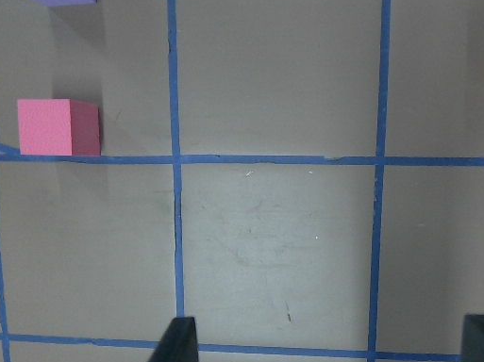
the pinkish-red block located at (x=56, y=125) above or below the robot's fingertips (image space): Above.
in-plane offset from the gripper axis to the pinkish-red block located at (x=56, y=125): 27.8 centimeters left, 6.9 centimeters up.
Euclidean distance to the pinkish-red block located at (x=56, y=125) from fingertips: 43.6 centimeters.
